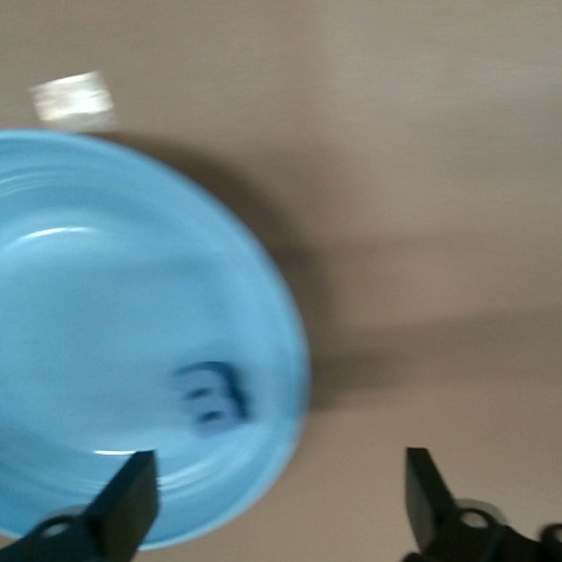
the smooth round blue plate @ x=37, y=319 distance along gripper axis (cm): 4.5
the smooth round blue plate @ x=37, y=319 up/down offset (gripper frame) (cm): up 4.4
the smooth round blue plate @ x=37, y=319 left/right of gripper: left
